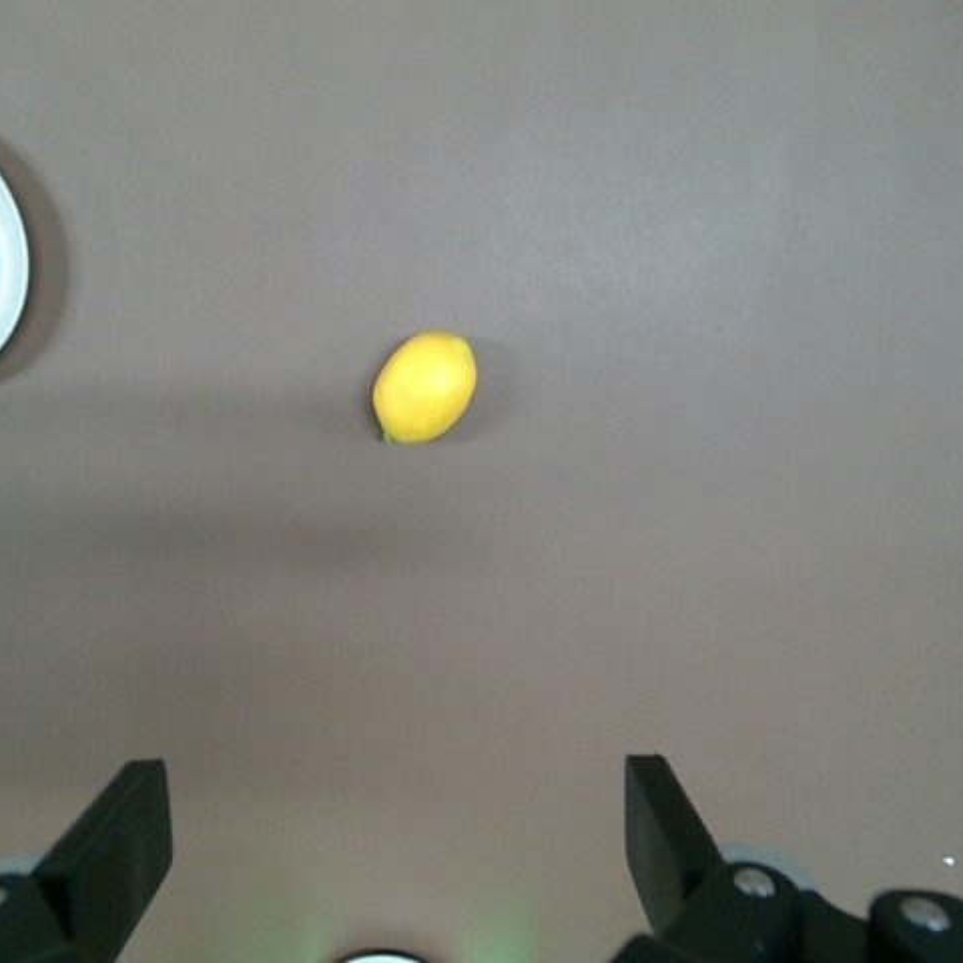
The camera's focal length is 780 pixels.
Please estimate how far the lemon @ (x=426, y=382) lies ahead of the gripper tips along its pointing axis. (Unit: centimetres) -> 37.3
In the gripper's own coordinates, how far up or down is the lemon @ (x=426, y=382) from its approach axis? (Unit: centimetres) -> 8.6 up
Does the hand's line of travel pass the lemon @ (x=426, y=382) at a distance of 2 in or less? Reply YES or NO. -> NO
